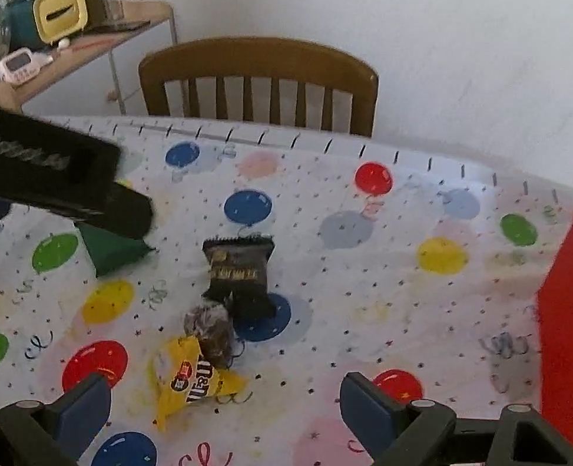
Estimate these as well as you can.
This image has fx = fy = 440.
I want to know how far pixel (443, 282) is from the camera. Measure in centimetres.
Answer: 33.1 cm
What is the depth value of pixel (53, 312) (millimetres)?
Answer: 304 mm
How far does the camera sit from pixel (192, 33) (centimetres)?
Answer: 110.5 cm
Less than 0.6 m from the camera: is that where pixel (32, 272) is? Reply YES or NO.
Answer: YES
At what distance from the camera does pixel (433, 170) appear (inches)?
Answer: 17.9 in
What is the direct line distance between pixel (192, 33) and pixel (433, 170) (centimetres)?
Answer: 90.2 cm
